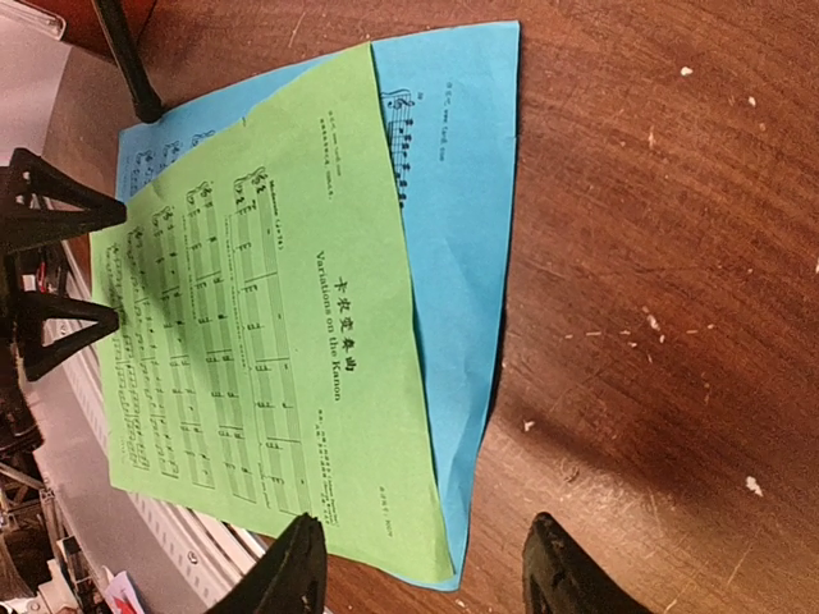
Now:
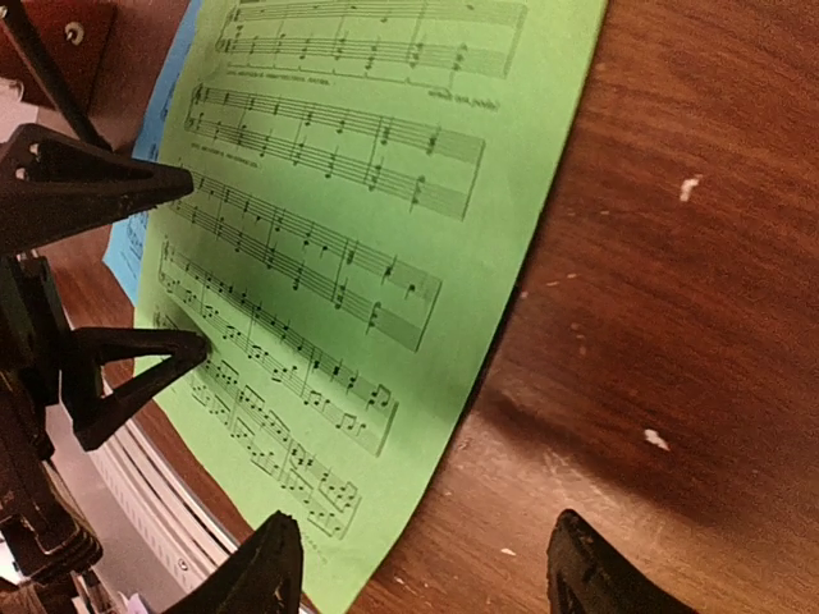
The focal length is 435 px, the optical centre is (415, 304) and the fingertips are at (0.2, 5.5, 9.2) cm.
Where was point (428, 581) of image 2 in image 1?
[493, 606]
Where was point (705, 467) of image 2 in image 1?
[792, 515]
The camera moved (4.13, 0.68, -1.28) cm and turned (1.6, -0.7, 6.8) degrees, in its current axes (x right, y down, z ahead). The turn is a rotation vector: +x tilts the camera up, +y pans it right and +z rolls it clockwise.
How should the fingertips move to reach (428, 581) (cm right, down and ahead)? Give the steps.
Match in image 1: (493, 606)
Lens distortion: too large to triangulate
Estimated depth ≈ 14.9 cm
Right of the camera ≈ 0.5 cm
Down from the camera ≈ 11.0 cm
From the fingertips = (right, down, depth) − fingertips = (0.5, 11.0, 14.9) − (0.2, 5.5, 9.2) = (0.3, 5.5, 5.7) cm
Between the fingers? no
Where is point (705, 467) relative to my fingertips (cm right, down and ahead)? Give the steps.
Match in image 1: (792, 515)
Lens distortion: too large to triangulate
Estimated depth ≈ 9.8 cm
Right of the camera ≈ 8.2 cm
Down from the camera ≈ 4.6 cm
From the fingertips = (right, down, depth) − fingertips = (8.2, 4.6, 9.8) − (0.2, 5.5, 9.2) = (8.0, -0.9, 0.6) cm
Between the fingers? no
